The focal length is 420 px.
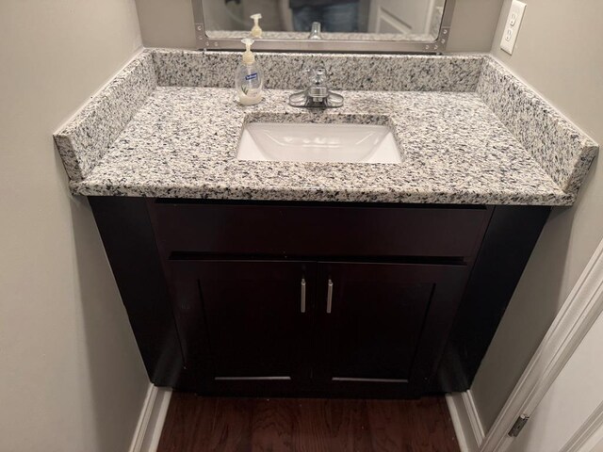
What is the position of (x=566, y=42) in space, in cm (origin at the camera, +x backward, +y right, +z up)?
(-83, 52, 36)

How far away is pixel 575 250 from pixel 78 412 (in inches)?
40.2

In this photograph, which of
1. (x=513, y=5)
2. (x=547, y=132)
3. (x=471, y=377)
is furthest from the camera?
(x=471, y=377)

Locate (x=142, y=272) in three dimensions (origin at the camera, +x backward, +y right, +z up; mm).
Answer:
(-983, -368, -108)

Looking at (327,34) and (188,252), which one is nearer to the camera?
(188,252)

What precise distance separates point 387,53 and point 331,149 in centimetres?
31

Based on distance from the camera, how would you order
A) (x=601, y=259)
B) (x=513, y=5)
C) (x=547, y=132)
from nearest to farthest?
(x=601, y=259)
(x=547, y=132)
(x=513, y=5)

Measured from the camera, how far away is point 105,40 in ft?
3.08

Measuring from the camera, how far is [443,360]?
45.9 inches

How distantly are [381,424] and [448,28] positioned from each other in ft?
3.82

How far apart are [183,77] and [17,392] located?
0.86m

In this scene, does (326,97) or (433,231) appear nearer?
(433,231)

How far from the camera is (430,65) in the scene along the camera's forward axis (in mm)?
1160

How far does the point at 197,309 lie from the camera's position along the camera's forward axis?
1049 millimetres

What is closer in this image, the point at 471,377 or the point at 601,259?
the point at 601,259

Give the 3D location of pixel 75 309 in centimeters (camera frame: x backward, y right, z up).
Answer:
(-83, -44, -16)

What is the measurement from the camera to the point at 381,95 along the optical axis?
3.86 ft

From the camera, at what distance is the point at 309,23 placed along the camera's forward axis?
1124 mm

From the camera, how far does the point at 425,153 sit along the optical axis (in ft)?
3.03

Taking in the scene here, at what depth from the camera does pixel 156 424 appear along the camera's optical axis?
128 centimetres

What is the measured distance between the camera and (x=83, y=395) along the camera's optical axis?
88 centimetres

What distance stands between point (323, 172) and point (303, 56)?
0.46 m

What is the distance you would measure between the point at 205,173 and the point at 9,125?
32cm
